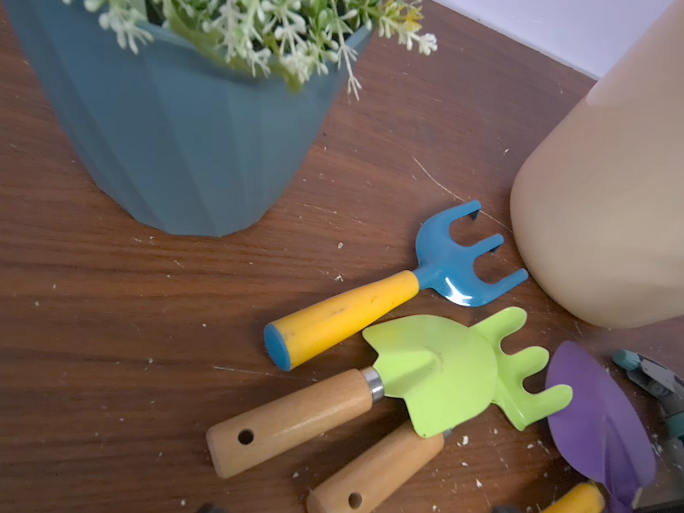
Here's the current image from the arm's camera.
Q: how far apart pixel [196, 481] and the faceted blue-grey pot @ [177, 128]
I need it in cm. Reply in plain English.
A: Roughly 14.1 cm.
Q: how far apart the cream plastic bucket @ [675, 180] and pixel [321, 287]
I need it in cm. Reply in plain English.
A: Roughly 21.5 cm.
Q: how far apart pixel [388, 484] and pixel [548, 395]
I need it in cm. Reply in plain English.
A: Roughly 13.2 cm.
Q: how far apart pixel [374, 2] and pixel [555, 179]
I need it in cm. Reply in plain English.
A: Roughly 20.9 cm.
Q: How far does the faceted blue-grey pot @ [177, 128] lie from the point of view of this shot? I need it in cm. Reply in plain English.
A: Close to 13.7 cm.
